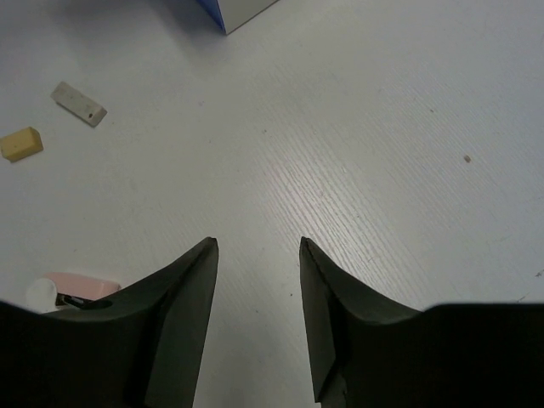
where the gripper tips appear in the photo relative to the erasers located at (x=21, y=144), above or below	below
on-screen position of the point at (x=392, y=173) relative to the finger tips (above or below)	above
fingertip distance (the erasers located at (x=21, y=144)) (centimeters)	29.9
